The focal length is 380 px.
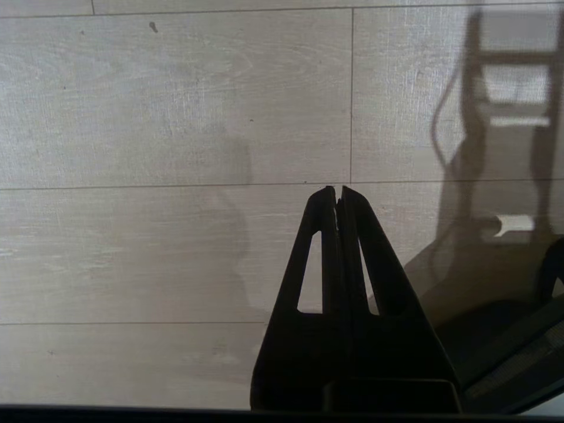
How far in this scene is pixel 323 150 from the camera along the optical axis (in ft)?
1.510

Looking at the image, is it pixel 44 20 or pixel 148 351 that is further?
pixel 148 351

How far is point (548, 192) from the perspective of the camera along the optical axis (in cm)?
45.5

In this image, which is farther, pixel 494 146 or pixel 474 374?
pixel 494 146

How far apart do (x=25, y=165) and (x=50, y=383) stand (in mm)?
331

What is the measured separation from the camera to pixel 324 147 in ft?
1.506

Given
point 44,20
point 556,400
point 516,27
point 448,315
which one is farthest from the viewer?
point 448,315

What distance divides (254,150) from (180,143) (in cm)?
8.9

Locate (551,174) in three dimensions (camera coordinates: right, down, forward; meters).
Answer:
(0.332, -0.045, 0.448)

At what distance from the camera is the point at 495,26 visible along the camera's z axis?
1.332ft

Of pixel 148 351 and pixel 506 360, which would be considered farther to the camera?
pixel 148 351

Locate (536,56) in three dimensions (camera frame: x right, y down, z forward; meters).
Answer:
(0.286, -0.174, 0.411)

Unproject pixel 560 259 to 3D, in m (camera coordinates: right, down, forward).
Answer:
(0.334, 0.058, 0.435)

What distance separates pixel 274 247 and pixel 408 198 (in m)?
0.182

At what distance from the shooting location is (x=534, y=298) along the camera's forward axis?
1.624 feet

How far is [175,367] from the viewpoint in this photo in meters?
0.565

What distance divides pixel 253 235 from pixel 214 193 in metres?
0.073

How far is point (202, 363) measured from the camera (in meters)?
0.559

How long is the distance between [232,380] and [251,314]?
11.8cm

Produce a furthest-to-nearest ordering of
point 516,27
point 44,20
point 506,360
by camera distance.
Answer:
point 44,20 > point 516,27 > point 506,360

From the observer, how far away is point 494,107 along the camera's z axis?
431 mm

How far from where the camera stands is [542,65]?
0.414 metres

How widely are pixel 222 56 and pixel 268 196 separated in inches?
6.71
